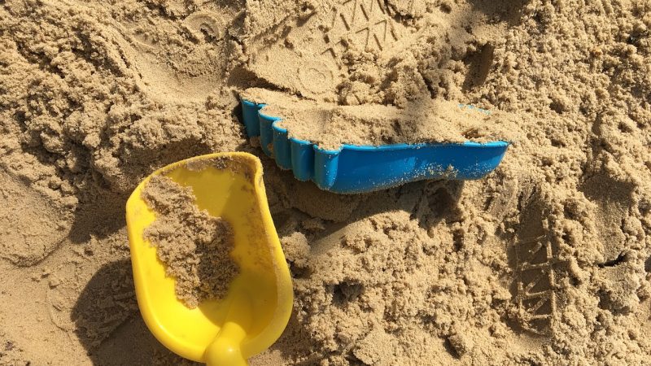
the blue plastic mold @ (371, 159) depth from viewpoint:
0.349 m
